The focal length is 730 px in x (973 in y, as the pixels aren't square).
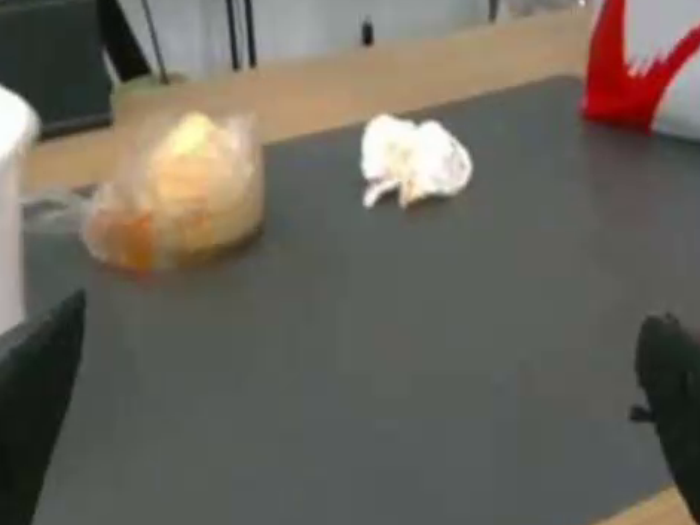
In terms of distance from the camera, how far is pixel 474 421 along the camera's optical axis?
0.898 feet

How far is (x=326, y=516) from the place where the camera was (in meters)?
0.237

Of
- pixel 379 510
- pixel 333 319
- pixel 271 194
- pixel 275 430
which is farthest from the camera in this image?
pixel 271 194

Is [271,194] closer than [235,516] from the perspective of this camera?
No

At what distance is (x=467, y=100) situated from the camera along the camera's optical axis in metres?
0.635

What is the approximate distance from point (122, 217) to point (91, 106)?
29.9cm

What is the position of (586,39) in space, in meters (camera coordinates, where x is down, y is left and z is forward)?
(-0.179, -0.252, 0.812)

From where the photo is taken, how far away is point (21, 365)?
99 mm

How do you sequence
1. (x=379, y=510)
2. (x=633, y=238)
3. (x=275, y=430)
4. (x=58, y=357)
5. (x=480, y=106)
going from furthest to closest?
(x=480, y=106) → (x=633, y=238) → (x=275, y=430) → (x=379, y=510) → (x=58, y=357)

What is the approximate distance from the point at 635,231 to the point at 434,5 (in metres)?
3.582

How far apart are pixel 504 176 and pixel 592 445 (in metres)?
0.238

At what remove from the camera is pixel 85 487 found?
0.252m

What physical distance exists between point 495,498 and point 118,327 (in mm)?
194

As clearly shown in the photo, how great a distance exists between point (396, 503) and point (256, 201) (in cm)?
19.8

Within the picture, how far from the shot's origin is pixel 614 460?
253 millimetres

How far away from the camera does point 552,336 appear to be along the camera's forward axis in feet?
1.049

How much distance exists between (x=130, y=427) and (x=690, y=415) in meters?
0.220

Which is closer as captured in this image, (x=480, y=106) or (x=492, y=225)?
(x=492, y=225)

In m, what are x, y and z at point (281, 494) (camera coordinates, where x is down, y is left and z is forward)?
(0.060, 0.024, 0.246)

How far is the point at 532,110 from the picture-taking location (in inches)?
23.45

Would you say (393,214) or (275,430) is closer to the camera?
(275,430)

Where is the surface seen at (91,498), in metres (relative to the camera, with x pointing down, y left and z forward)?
(0.063, 0.092, 0.247)

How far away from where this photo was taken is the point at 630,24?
19.96 inches
